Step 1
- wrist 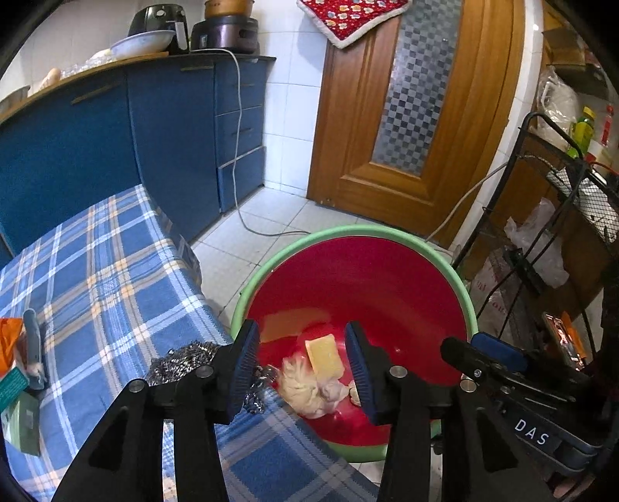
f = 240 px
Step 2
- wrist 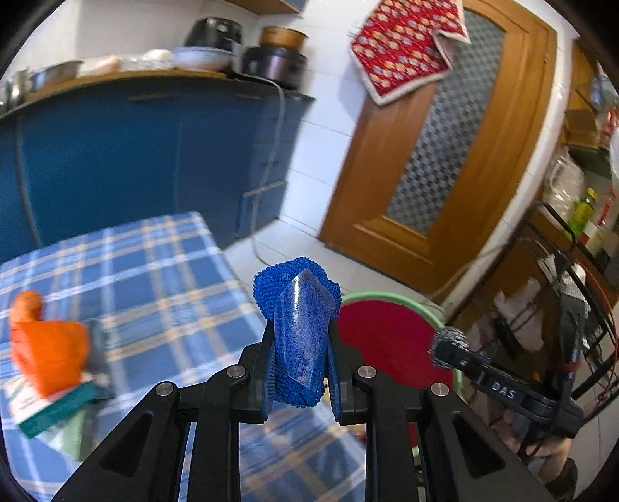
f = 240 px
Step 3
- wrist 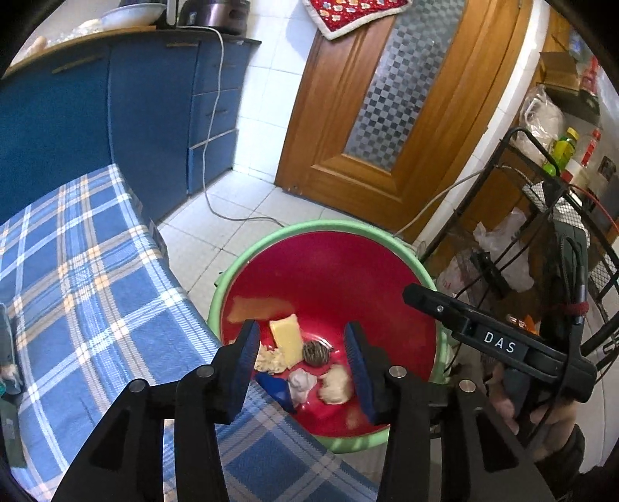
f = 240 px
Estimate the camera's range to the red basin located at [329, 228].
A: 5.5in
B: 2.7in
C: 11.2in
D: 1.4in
C
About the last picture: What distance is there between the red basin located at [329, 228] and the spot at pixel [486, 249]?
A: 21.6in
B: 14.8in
B
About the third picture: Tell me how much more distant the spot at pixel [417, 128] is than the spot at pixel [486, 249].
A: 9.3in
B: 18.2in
B
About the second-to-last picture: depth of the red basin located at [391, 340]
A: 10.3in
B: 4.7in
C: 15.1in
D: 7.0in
C
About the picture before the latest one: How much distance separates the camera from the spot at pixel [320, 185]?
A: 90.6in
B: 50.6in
B
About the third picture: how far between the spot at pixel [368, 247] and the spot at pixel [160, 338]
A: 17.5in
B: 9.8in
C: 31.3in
B
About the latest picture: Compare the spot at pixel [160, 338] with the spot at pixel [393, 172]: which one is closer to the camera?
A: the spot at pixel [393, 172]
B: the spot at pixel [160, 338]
B
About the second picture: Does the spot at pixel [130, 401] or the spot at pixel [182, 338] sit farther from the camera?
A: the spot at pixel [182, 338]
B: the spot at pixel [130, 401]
A
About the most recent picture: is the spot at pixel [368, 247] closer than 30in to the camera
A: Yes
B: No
A
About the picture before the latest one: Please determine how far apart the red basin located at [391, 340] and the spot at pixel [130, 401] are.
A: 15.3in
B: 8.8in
A
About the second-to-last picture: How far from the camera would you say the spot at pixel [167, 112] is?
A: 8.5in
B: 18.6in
B
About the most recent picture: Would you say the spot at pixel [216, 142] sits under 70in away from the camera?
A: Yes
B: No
A
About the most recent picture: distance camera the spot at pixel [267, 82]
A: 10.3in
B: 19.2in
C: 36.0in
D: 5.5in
C
